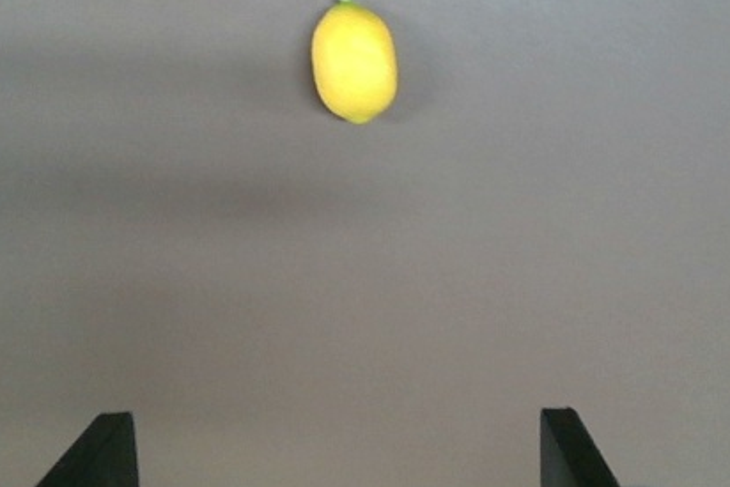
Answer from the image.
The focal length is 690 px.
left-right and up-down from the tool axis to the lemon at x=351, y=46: left 1.0 cm / up 10.8 cm
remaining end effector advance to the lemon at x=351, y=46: 33.5 cm
